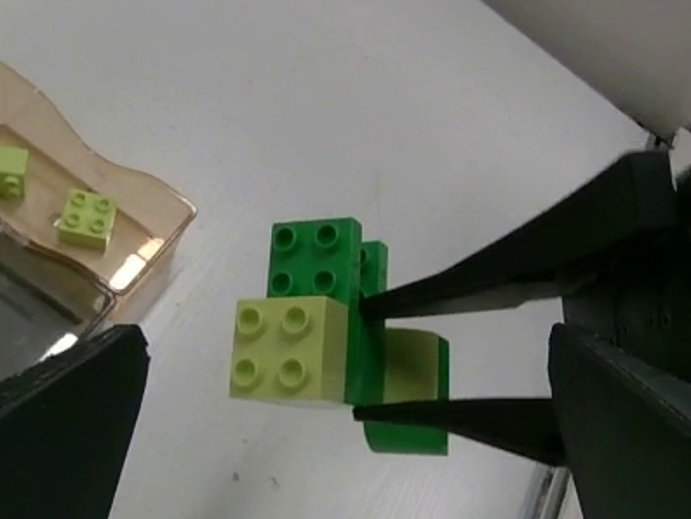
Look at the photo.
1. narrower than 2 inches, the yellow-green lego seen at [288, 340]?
yes
